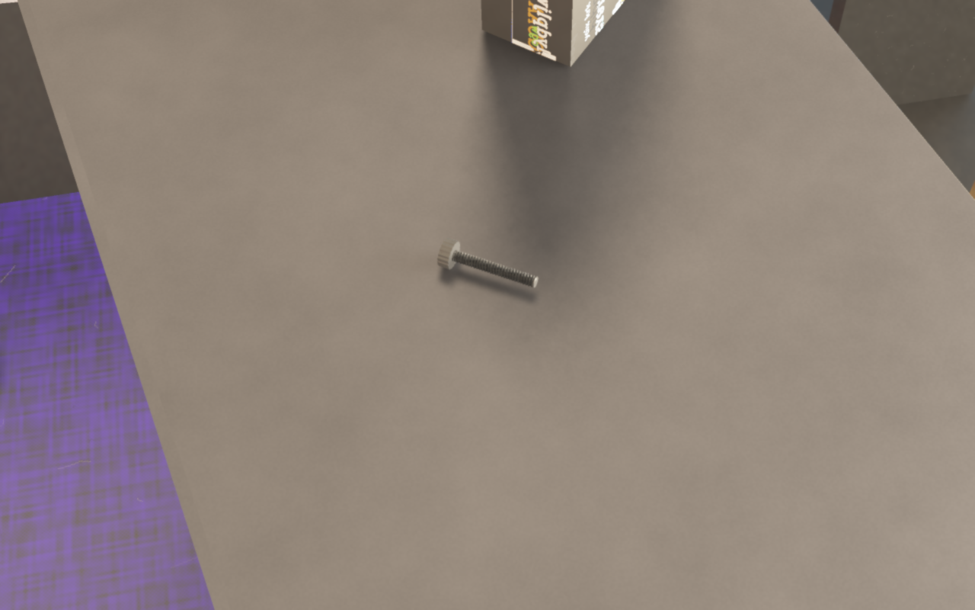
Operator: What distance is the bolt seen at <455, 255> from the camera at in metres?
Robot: 0.443
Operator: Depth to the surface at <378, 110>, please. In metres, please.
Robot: 0.490
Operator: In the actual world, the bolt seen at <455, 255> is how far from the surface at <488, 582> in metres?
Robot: 0.111
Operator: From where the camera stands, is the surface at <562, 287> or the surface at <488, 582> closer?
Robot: surface at <488, 582>
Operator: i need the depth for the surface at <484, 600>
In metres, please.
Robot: 0.380
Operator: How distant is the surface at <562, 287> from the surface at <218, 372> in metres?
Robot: 0.112
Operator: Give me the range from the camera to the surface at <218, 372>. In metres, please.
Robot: 0.426
